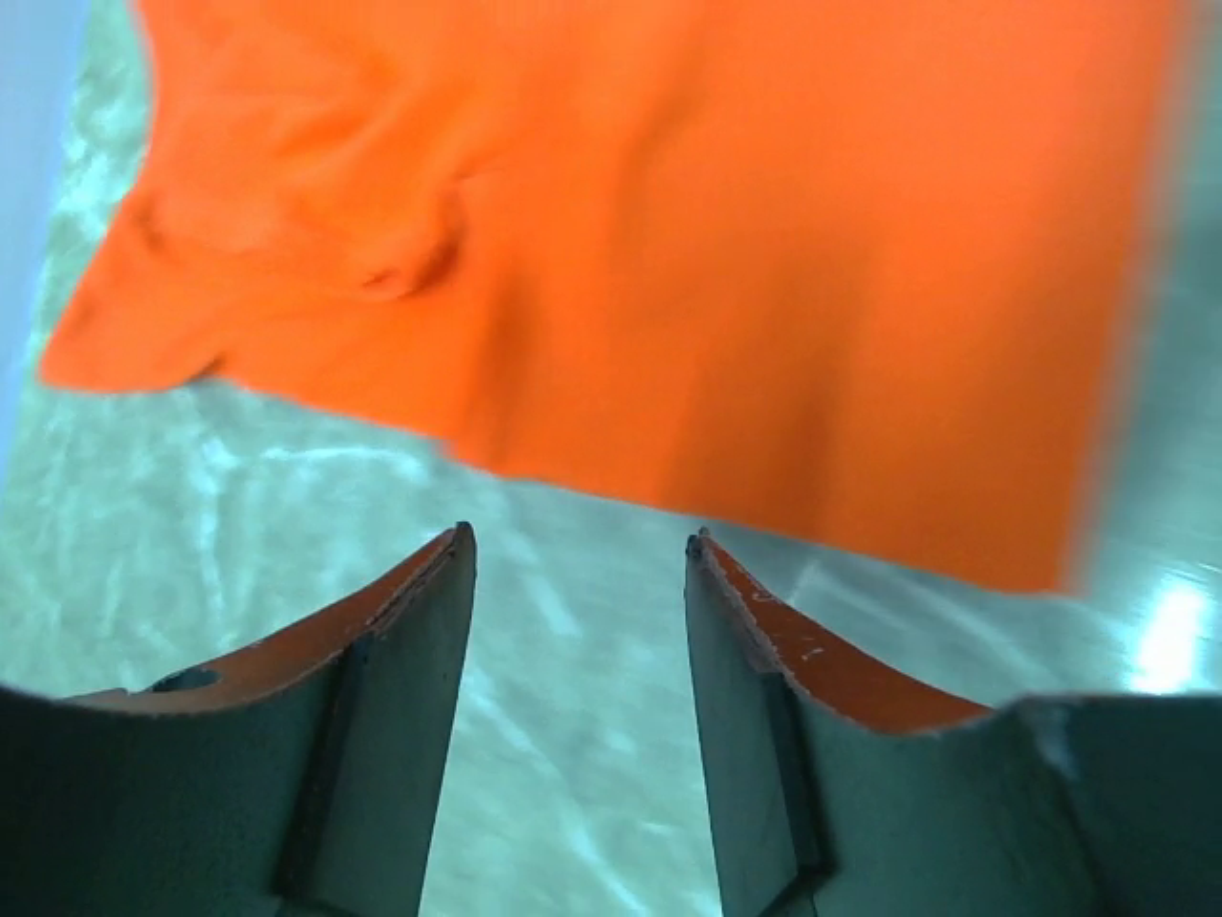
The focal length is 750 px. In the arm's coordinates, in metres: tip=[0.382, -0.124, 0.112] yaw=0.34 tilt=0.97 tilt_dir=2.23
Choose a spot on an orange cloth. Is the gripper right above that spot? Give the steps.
Orange cloth: pixel (778, 266)
Where the gripper would land: (719, 525)
Offset right in the picture ≈ 0.019 m
Offset up in the picture ≈ 0.079 m
Picture right, in the arm's axes = (cos(yaw), sin(yaw)) = (cos(0.34), sin(0.34)) = (0.943, 0.333)
Picture up, in the arm's axes = (-sin(yaw), cos(yaw)) = (-0.333, 0.943)
Move = offset right × picture right + offset up × picture up = 0.019 × (0.943, 0.333) + 0.079 × (-0.333, 0.943) = (-0.008, 0.081) m
New position = tip + move = (0.382, -0.124) + (-0.008, 0.081) = (0.374, -0.043) m
Distance to move = √((-0.008)² + 0.081²) = 0.081 m
Lined up (within 0.02 m)? 0.081 ≥ 0.02, so no
